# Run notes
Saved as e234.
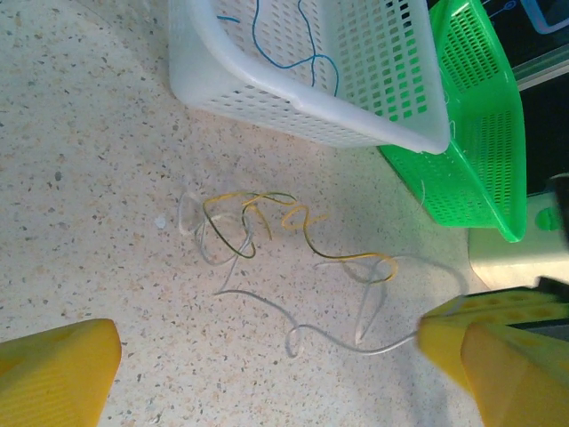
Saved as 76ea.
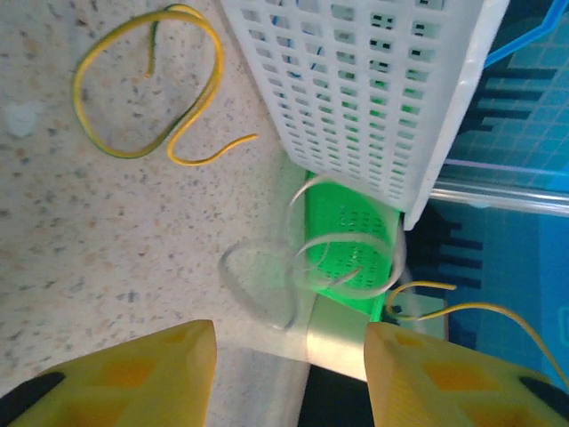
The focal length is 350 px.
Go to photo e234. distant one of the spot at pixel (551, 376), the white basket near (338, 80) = The white basket near (338, 80)
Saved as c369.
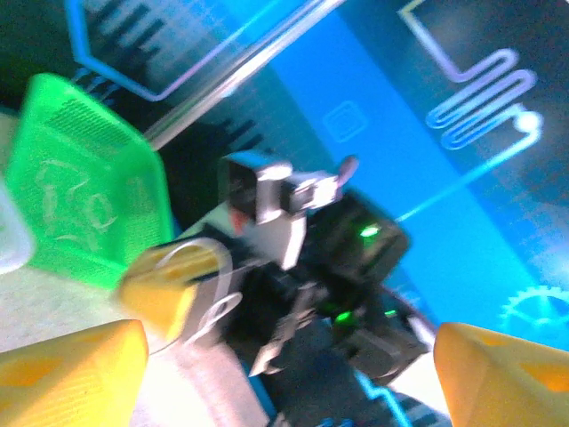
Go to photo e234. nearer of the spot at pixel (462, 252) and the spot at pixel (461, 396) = The spot at pixel (461, 396)
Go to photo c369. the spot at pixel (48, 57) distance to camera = 573 millimetres
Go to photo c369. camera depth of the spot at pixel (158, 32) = 645 millimetres
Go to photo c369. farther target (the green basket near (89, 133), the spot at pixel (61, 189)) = The green basket near (89, 133)
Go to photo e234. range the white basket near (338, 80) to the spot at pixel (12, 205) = 315 millimetres
